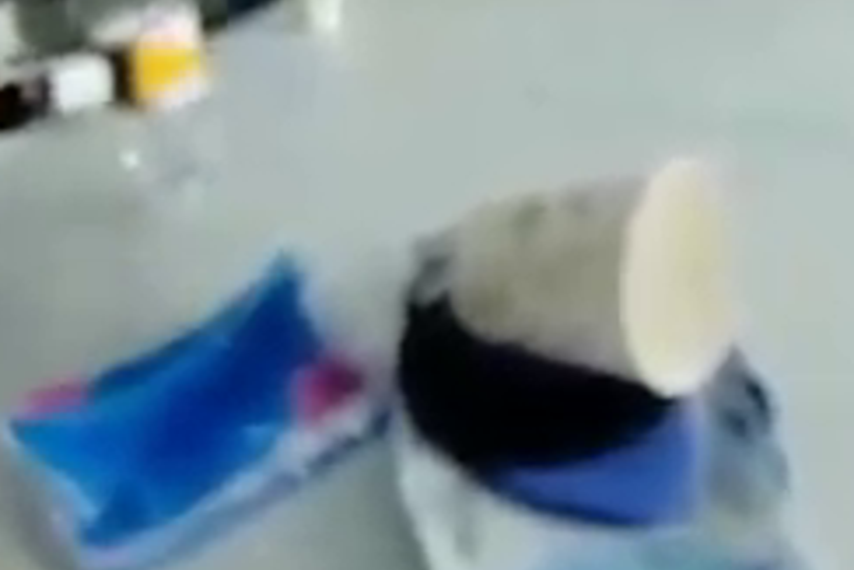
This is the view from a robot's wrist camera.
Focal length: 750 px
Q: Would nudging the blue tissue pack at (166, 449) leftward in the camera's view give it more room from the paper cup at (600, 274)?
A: yes
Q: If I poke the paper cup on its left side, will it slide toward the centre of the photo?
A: no
